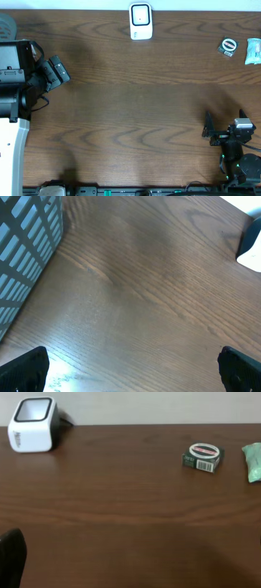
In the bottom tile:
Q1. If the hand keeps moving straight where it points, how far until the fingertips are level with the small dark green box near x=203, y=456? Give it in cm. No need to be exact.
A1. About 32 cm

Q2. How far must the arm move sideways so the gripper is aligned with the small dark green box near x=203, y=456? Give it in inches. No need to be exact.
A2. Right 5 in

